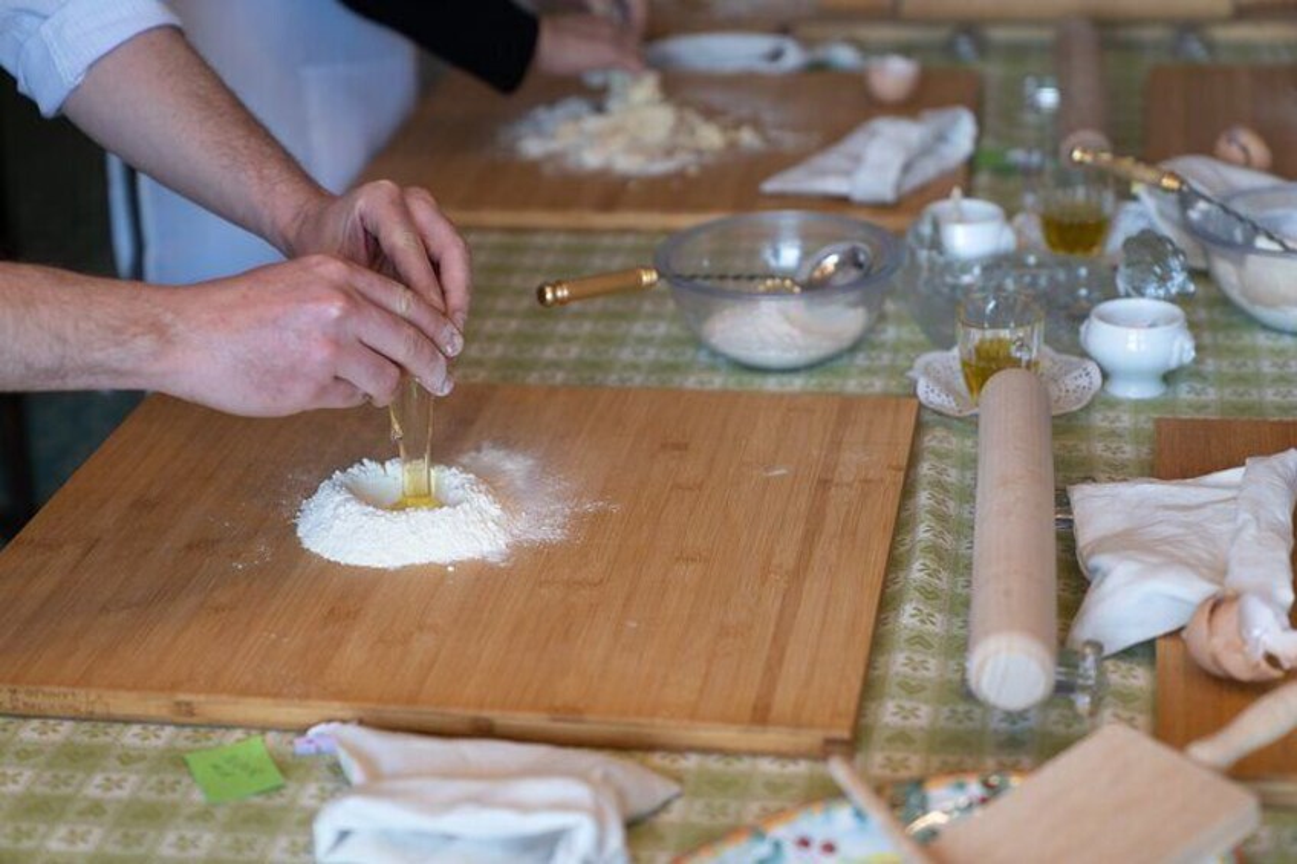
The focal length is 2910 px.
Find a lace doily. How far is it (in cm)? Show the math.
Pixel: (1053, 369)
Edge pixels: (915, 383), (1101, 381)
Size in pixels = sqrt((1101 - 915)^2 + (383 - 381)^2) = 186 px
Physical size: about 15.2 cm
Depth = focal length * physical size / size in pixels = 2910 * 15.2 / 186 = 237.8 cm
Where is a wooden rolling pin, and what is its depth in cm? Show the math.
Pixel: (1014, 546)
Edge pixels: (1011, 708), (1014, 369)
Size in pixels = sqrt((1014 - 1011)^2 + (708 - 369)^2) = 339 px
Physical size: about 23.0 cm
Depth = focal length * physical size / size in pixels = 2910 * 23.0 / 339 = 197.4 cm
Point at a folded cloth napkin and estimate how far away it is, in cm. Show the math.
Pixel: (884, 158)
Edge pixels: (763, 191), (976, 130)
Size in pixels = sqrt((976 - 763)^2 + (191 - 130)^2) = 222 px
Physical size: about 21.5 cm
Depth = focal length * physical size / size in pixels = 2910 * 21.5 / 222 = 281.8 cm
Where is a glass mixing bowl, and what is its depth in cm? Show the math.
Pixel: (768, 302)
Edge pixels: (658, 271), (890, 286)
Size in pixels = sqrt((890 - 658)^2 + (286 - 271)^2) = 232 px
Physical size: about 19.5 cm
Depth = focal length * physical size / size in pixels = 2910 * 19.5 / 232 = 244.6 cm
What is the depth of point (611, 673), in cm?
197.9
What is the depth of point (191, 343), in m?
2.038
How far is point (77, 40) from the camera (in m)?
2.420
